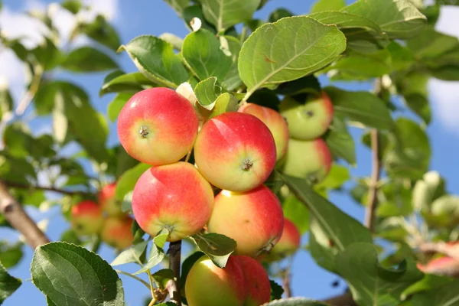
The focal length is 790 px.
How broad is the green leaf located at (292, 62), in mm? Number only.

37

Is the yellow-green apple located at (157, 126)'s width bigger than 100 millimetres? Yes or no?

No.

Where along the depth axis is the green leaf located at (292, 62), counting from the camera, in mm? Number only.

487

